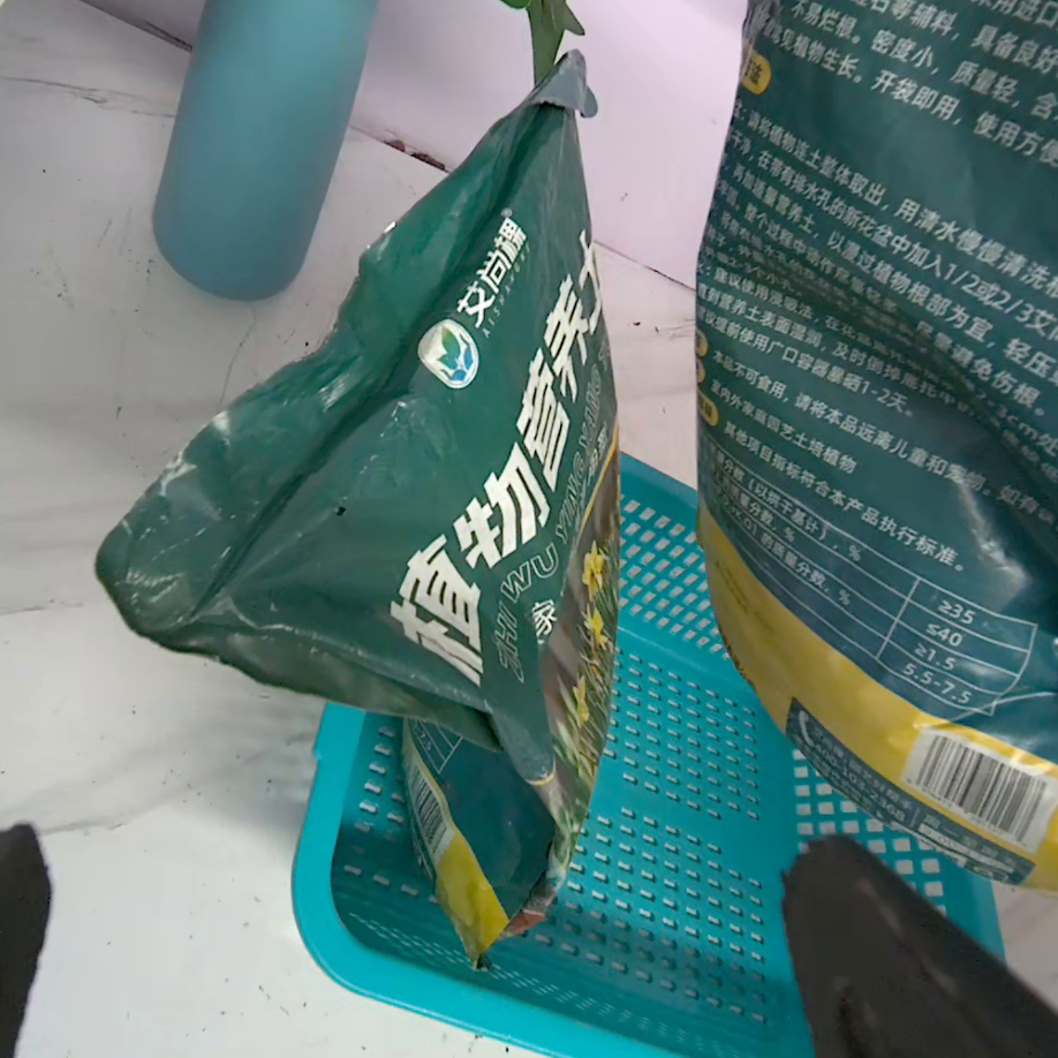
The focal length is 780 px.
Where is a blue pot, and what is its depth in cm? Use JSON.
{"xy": [266, 105], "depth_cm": 38.6}
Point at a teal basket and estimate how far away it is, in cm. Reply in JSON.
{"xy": [643, 988], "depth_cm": 37.7}
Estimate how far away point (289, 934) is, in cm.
34.9
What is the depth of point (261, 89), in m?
0.379
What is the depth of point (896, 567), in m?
0.238
